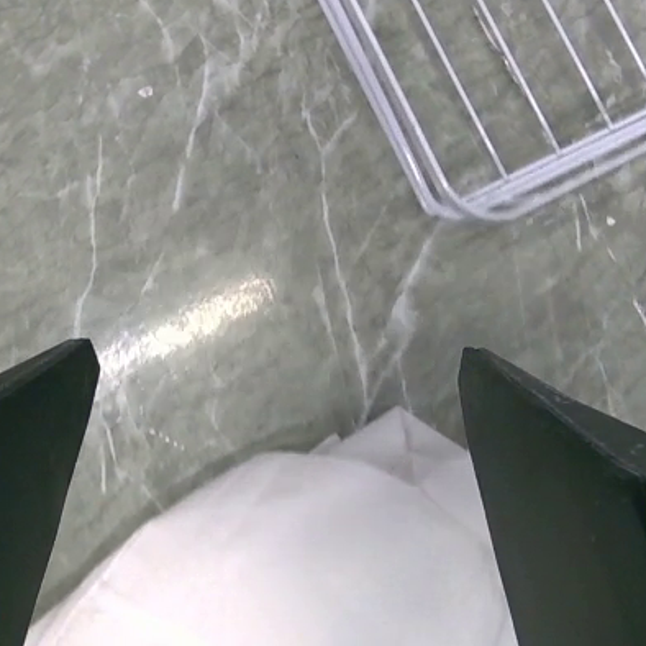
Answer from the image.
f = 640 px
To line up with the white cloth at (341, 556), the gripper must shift right.
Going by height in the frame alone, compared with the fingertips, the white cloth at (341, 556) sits lower.
